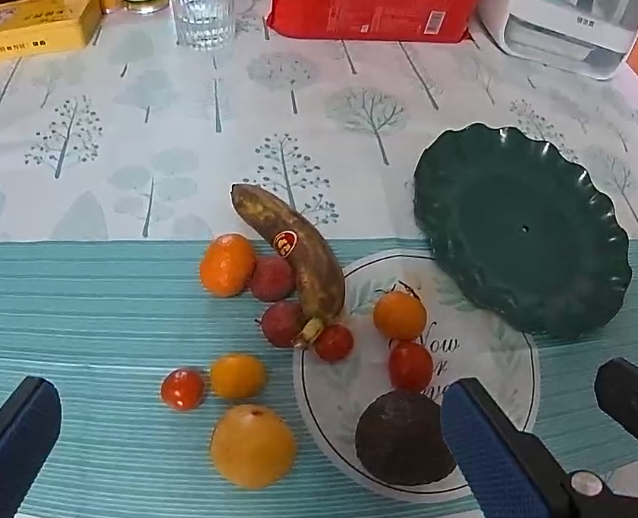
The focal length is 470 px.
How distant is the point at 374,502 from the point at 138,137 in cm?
39.5

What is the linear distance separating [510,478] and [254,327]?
0.277 m

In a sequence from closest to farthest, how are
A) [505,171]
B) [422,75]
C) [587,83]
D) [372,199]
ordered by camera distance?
[372,199], [505,171], [422,75], [587,83]

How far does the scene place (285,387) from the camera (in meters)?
0.323

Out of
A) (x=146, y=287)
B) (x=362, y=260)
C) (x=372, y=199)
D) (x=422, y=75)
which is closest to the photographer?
(x=146, y=287)

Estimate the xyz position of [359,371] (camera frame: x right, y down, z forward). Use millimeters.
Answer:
(31, 82, 337)

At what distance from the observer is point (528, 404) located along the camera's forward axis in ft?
1.108

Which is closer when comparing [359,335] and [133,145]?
[359,335]

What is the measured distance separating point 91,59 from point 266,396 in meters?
0.476

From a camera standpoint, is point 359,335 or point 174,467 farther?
point 359,335

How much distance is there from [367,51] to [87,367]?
0.501 meters

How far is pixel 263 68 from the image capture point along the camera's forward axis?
1.714 feet

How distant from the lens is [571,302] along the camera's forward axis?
38.0 centimetres

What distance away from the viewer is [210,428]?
0.298 meters

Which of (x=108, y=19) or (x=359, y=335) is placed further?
(x=108, y=19)

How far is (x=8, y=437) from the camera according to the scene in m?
0.076

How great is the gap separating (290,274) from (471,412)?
0.248 metres

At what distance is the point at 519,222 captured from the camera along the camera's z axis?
1.401 ft

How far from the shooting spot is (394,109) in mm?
505

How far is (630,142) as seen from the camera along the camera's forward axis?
558 mm

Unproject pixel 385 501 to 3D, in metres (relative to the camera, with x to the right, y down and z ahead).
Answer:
(0.050, 0.164, 0.287)

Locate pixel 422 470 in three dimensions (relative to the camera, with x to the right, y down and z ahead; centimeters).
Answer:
(6.9, 13.2, 26.9)

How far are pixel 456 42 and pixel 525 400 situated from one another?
0.508m
